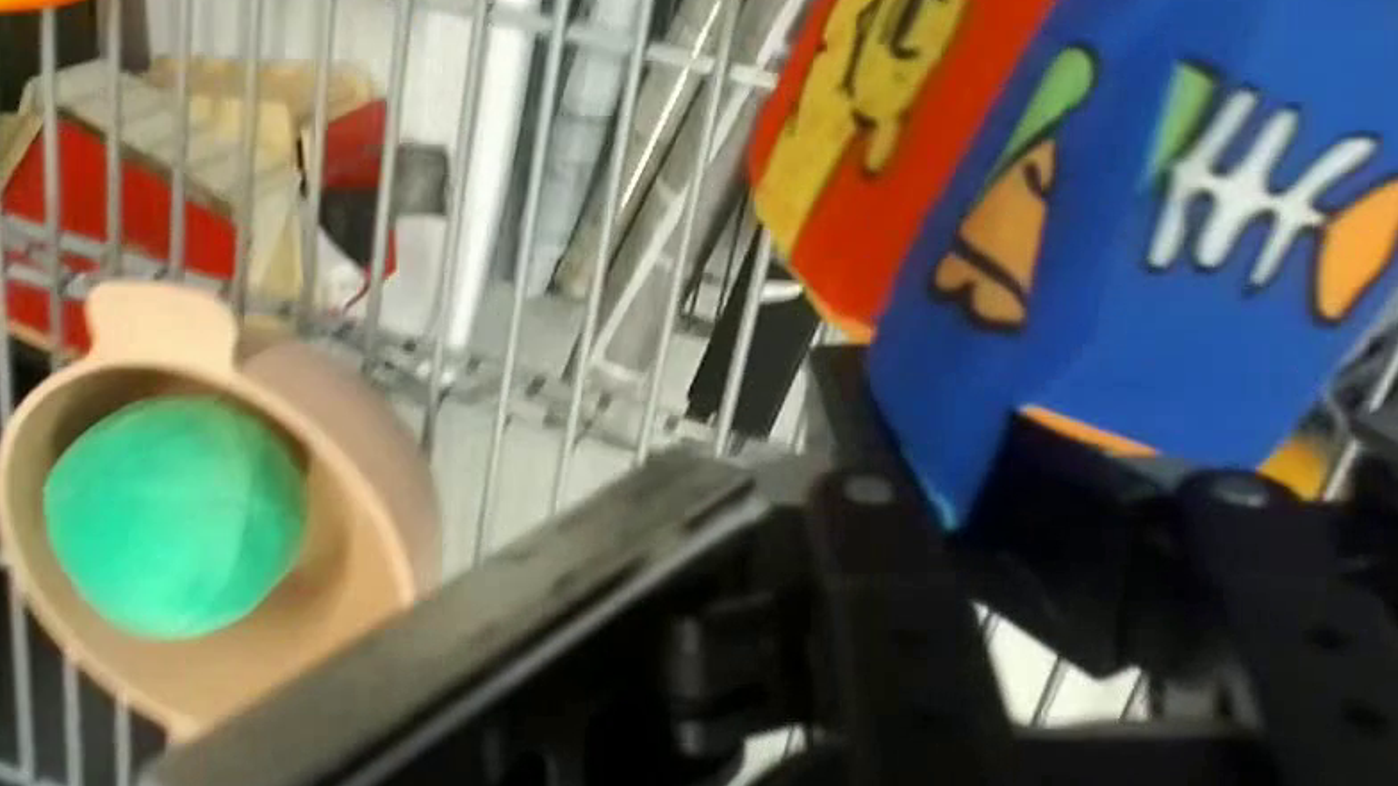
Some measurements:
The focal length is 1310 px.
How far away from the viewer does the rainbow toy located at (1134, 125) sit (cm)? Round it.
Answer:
Looks like 14 centimeters.
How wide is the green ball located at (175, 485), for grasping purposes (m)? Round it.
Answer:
Maybe 0.07 meters.
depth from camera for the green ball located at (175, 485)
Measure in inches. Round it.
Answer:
The green ball located at (175, 485) sits about 13 inches away.
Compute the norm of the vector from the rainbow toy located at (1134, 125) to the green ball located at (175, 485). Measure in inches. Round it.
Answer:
Straight line: 10 inches.
